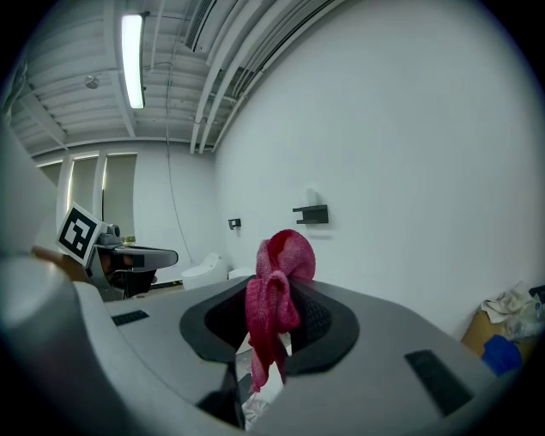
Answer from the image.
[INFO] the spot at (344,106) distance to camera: 0.5 m.
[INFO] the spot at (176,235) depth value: 2.0 m.
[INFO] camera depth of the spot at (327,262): 0.7 m.
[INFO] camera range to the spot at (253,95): 1.1 m.
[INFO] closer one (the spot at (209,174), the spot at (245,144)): The spot at (245,144).
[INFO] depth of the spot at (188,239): 2.1 m.
